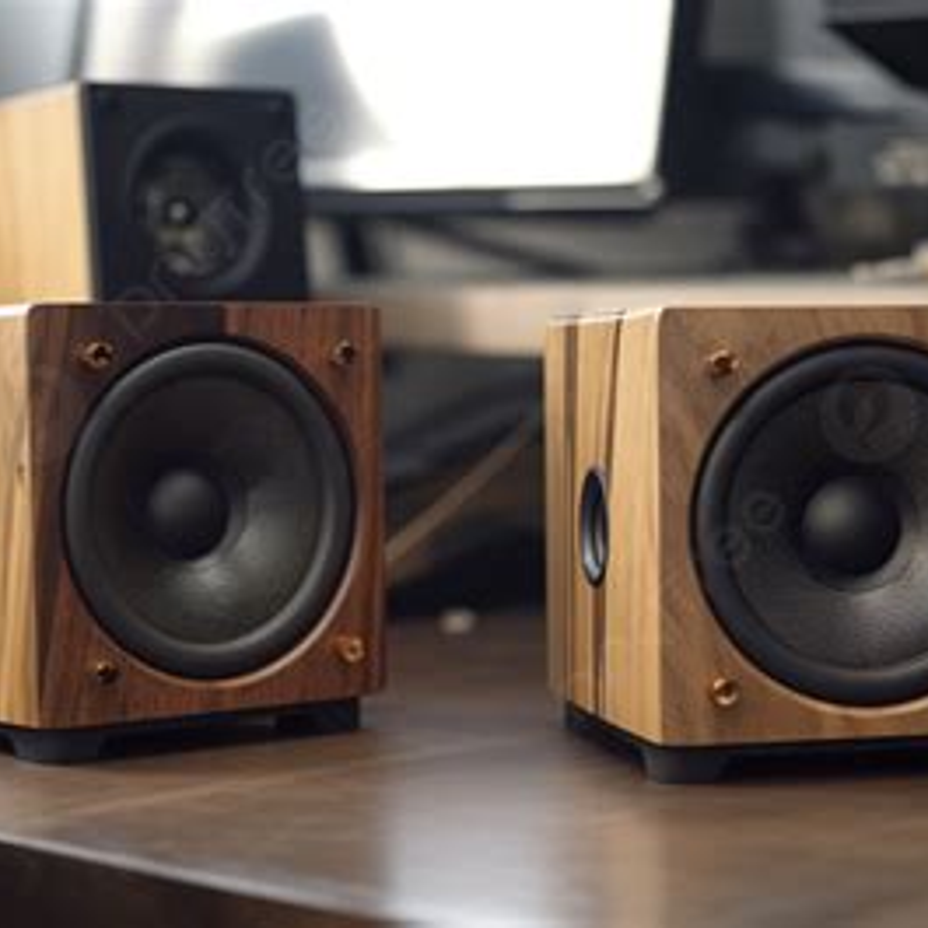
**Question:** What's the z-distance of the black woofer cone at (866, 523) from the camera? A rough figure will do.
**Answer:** Depth: 1104 mm.

